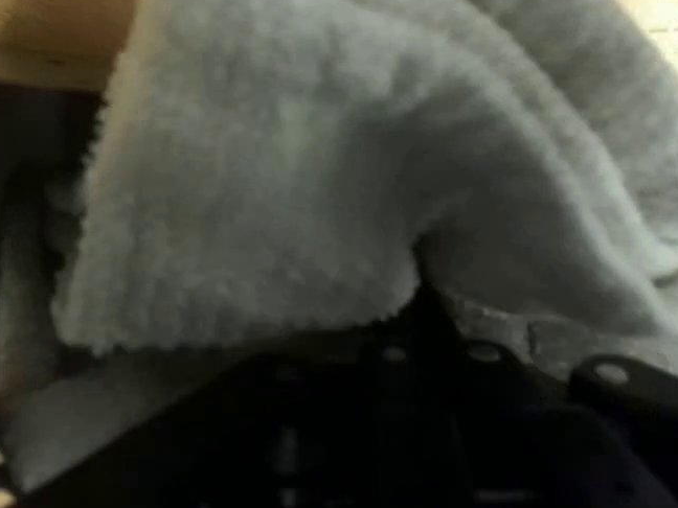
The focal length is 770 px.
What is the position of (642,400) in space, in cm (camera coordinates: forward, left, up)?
(12.0, -4.4, -2.2)

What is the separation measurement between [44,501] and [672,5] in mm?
294

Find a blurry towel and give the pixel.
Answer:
[297,119]

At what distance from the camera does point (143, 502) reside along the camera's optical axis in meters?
0.09

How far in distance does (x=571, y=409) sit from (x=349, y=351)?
4.4 cm

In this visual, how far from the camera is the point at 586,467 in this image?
9.7cm

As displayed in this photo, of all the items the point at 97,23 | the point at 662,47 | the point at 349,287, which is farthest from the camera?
the point at 662,47

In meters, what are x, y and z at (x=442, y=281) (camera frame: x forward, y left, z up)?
(0.151, -0.019, -0.005)

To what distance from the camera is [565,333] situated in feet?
0.51

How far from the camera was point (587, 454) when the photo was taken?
100mm

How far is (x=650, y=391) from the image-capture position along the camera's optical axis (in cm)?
12.2

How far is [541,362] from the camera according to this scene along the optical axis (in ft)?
0.50

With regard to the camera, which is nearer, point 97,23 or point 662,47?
point 97,23

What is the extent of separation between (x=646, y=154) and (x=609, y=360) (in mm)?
37

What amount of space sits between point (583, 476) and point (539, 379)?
3.2 cm

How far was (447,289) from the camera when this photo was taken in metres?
0.15

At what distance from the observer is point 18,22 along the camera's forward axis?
0.714 ft
